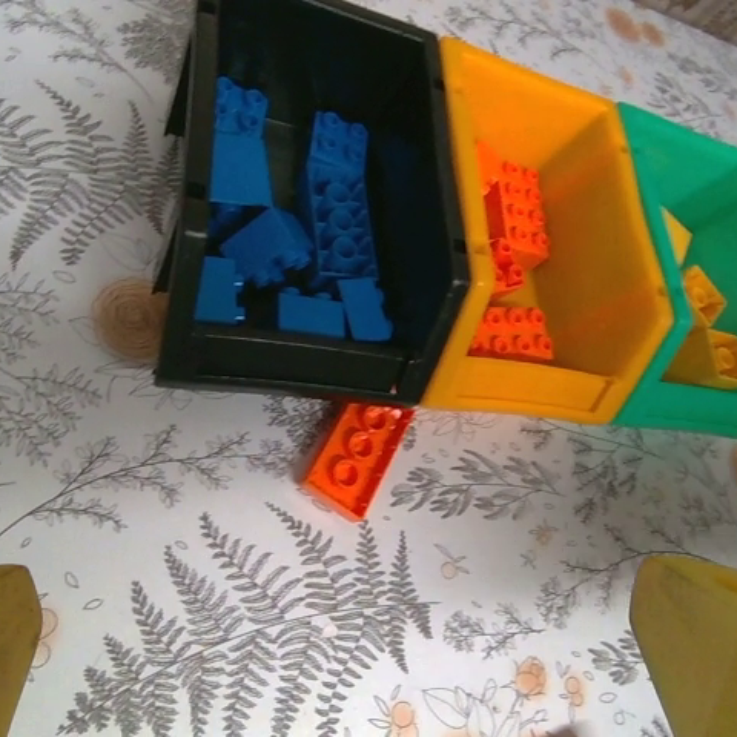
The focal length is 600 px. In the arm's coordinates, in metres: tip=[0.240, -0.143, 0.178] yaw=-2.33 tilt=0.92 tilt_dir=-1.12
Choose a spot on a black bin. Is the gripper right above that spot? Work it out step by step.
Black bin: at (315, 54)
Going straight down, the gripper lands at: (158, 604)
Offset right in the picture ≈ 0.043 m
Offset up in the picture ≈ 0.250 m
Picture right, in the arm's axes = (cos(yaw), sin(yaw)) = (cos(-2.33), sin(-2.33)) = (-0.688, -0.725)
Picture up, in the arm's axes = (-sin(yaw), cos(yaw)) = (0.725, -0.688)
Move = offset right × picture right + offset up × picture up = 0.043 × (-0.688, -0.725) + 0.250 × (0.725, -0.688) = (0.152, -0.203) m
Target = tip + move = (0.240, -0.143) + (0.152, -0.203) = (0.392, -0.346) m
Length of the move = √(0.152² + (-0.203)²) = 0.254 m
Lined up (within 0.02 m)? 0.254 ≥ 0.02, so no
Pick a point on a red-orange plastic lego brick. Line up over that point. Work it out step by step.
Red-orange plastic lego brick: at (350, 467)
Going straight down, the gripper lands at: (158, 604)
Offset right in the picture ≈ 0.080 m
Offset up in the picture ≈ 0.058 m
Picture right, in the arm's axes = (cos(yaw), sin(yaw)) = (cos(-2.33), sin(-2.33)) = (-0.688, -0.725)
Picture up, in the arm's axes = (-sin(yaw), cos(yaw)) = (0.725, -0.688)
Move = offset right × picture right + offset up × picture up = 0.080 × (-0.688, -0.725) + 0.058 × (0.725, -0.688) = (-0.013, -0.098) m
Target = tip + move = (0.240, -0.143) + (-0.013, -0.098) = (0.227, -0.241) m
Length of the move = √((-0.013)² + (-0.098)²) = 0.099 m
Already lined up (within 0.02 m)? 0.099 ≥ 0.02, so no
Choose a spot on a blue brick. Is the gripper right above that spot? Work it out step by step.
Blue brick: at (370, 326)
Going straight down, the gripper lands at: (158, 604)
Offset right in the picture ≈ 0.079 m
Offset up in the picture ≈ 0.119 m
Picture right, in the arm's axes = (cos(yaw), sin(yaw)) = (cos(-2.33), sin(-2.33)) = (-0.688, -0.725)
Picture up, in the arm's axes = (-sin(yaw), cos(yaw)) = (0.725, -0.688)
Move = offset right × picture right + offset up × picture up = 0.079 × (-0.688, -0.725) + 0.119 × (0.725, -0.688) = (0.032, -0.139) m
Target = tip + move = (0.240, -0.143) + (0.032, -0.139) = (0.272, -0.282) m
Length of the move = √(0.032² + (-0.139)²) = 0.143 m
Lined up (within 0.02 m)? 0.143 ≥ 0.02, so no
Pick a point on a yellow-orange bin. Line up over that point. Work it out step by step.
Yellow-orange bin: at (599, 287)
Going straight down, the gripper lands at: (158, 604)
Offset right in the picture ≈ 0.216 m
Offset up in the picture ≈ 0.161 m
Picture right, in the arm's axes = (cos(yaw), sin(yaw)) = (cos(-2.33), sin(-2.33)) = (-0.688, -0.725)
Picture up, in the arm's axes = (-sin(yaw), cos(yaw)) = (0.725, -0.688)
Move = offset right × picture right + offset up × picture up = 0.216 × (-0.688, -0.725) + 0.161 × (0.725, -0.688) = (-0.032, -0.267) m
Target = tip + move = (0.240, -0.143) + (-0.032, -0.267) = (0.208, -0.410) m
Length of the move = √((-0.032)² + (-0.267)²) = 0.269 m
Already lined up (within 0.02 m)? 0.269 ≥ 0.02, so no
